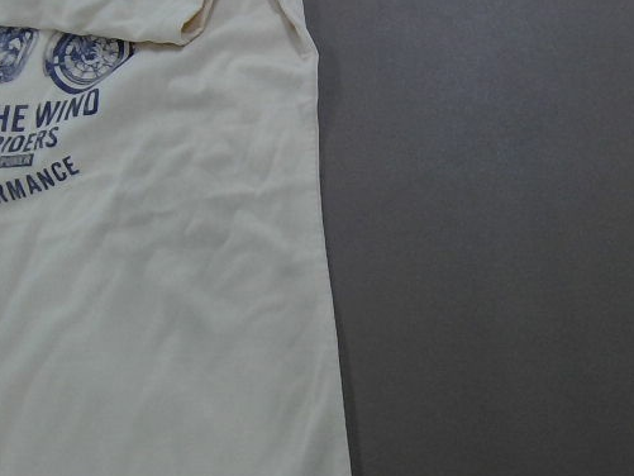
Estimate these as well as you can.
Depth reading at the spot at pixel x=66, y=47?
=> Depth: 0.334 m.
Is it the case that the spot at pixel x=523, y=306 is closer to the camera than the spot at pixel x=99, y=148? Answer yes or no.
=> yes
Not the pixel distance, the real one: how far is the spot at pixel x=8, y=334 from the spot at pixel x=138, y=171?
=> Estimated: 0.100 m.
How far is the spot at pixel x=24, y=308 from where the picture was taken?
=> It's 0.288 m away.
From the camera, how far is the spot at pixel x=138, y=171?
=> The camera is 0.304 m from the spot at pixel x=138, y=171.
